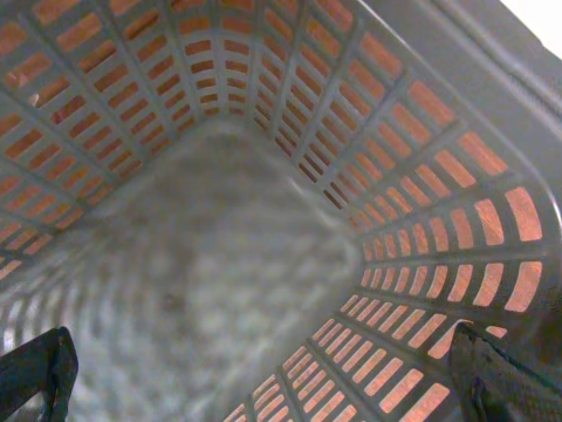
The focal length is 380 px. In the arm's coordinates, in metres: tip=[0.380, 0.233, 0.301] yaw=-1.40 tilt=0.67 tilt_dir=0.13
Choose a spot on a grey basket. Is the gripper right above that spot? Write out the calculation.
Grey basket: pixel (458, 150)
Spot straight below the gripper: (255, 306)
Error right in the image: about 0.101 m
Error up in the image: about 0.085 m
Image right, in the arm's axes = (cos(yaw), sin(yaw)) = (cos(-1.40), sin(-1.40)) = (0.170, -0.985)
Image up, in the arm's axes = (-sin(yaw), cos(yaw)) = (0.985, 0.170)
Move = error right * image right + error up * image up = 0.101 * (0.170, -0.985) + 0.085 * (0.985, 0.170) = (0.101, -0.085) m
Goal = tip + move = (0.380, 0.233) + (0.101, -0.085) = (0.481, 0.148) m
Distance to move = sqrt(0.101^2 + (-0.085)^2) = 0.132 m
Lined up (within 0.02 m)? 0.132 >= 0.02, so no
